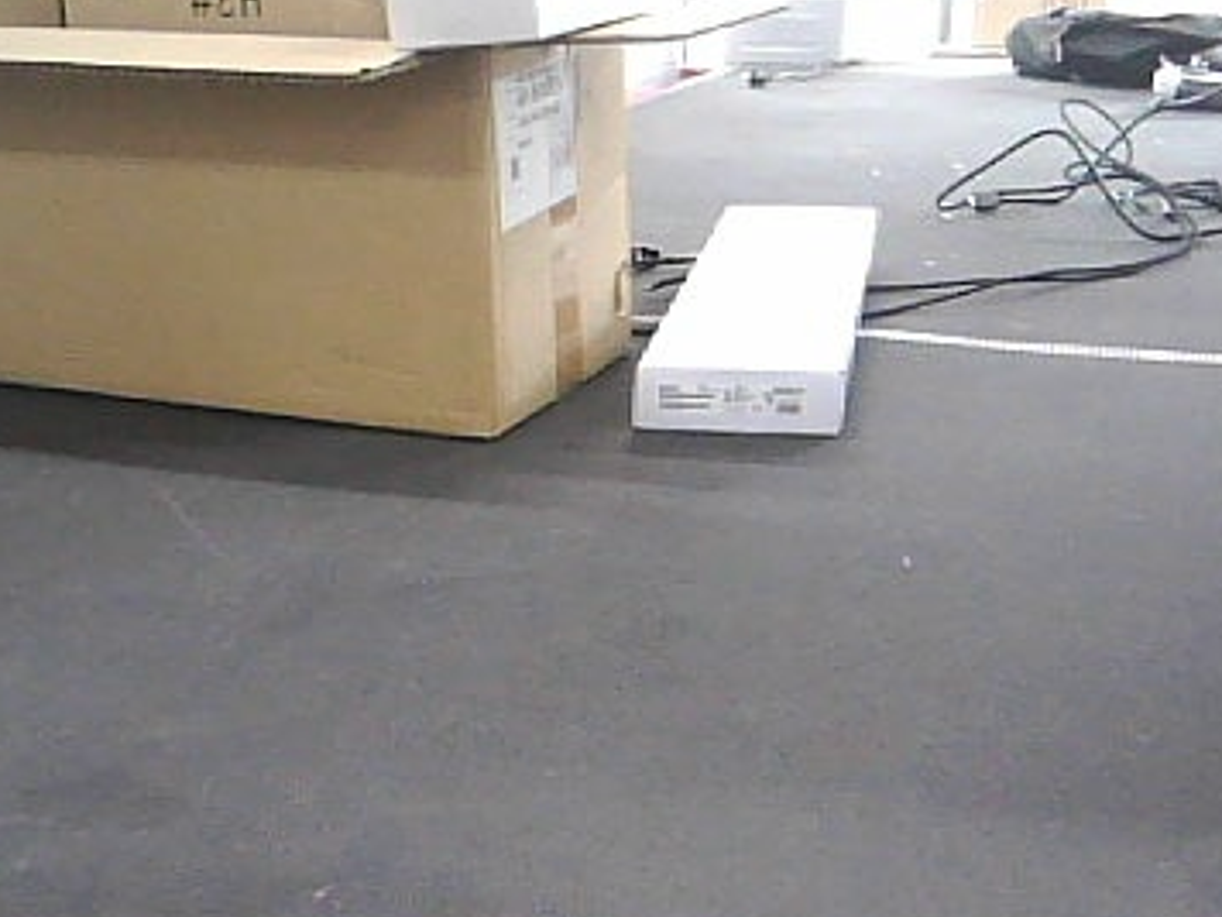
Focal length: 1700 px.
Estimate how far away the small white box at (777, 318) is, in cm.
124.1
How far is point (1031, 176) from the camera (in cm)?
203.8
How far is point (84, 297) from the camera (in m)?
1.183
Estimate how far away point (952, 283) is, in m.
1.514
